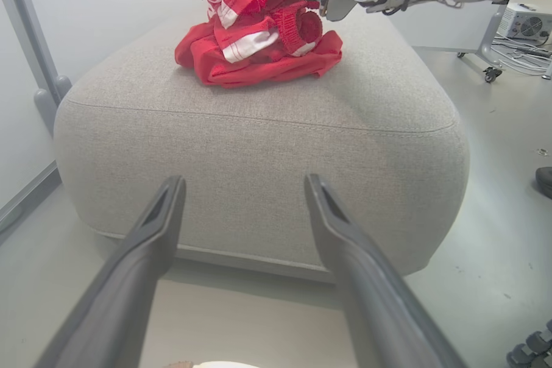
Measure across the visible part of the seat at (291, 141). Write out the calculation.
Physical span ~ 52.3 cm
Endpoints: (54, 132), (468, 148)
Span in the image = sqrt((468 - 54)**2 + (148 - 132)**2) = 414 px
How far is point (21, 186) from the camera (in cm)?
62.0
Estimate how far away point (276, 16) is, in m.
0.334
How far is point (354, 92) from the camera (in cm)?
34.8
